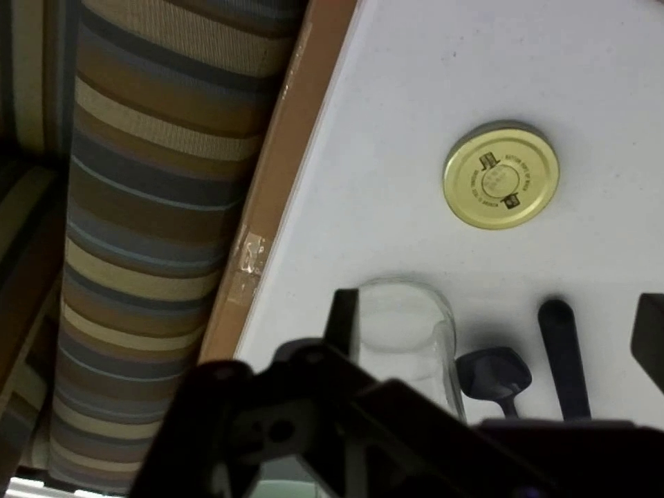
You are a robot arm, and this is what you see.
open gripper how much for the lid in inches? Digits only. 2.6
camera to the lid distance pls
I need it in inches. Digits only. 11.6
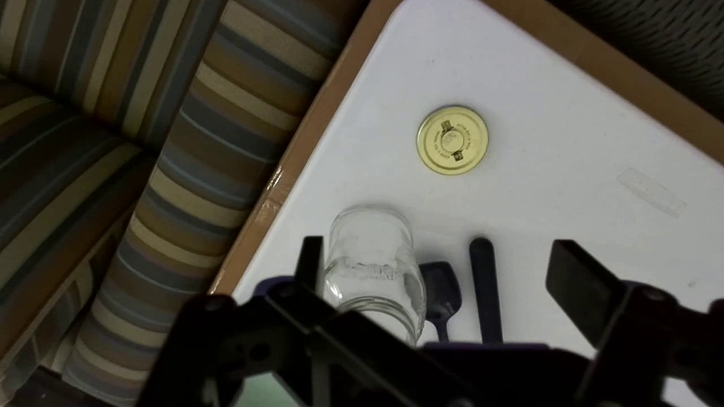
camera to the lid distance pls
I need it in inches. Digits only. 15.5
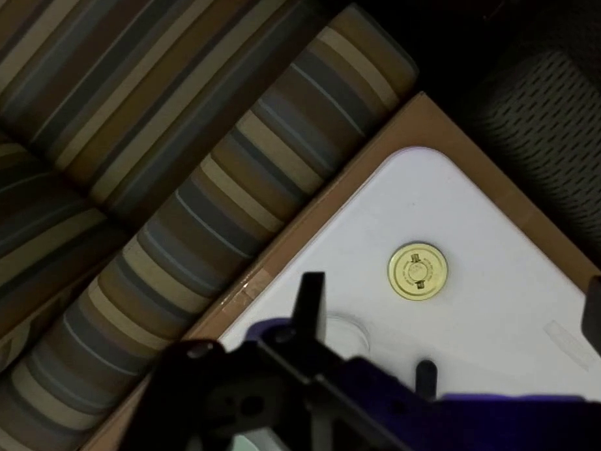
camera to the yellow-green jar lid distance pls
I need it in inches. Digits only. 21.0
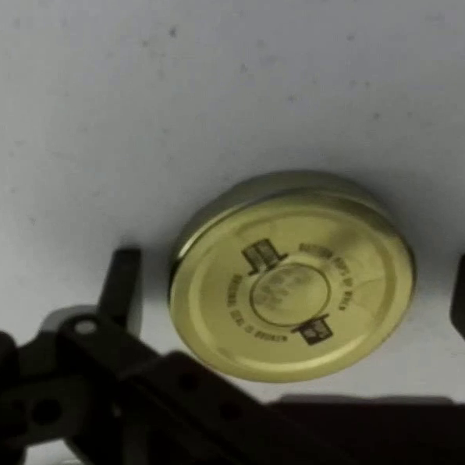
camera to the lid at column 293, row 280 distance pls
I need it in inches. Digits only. 6.1
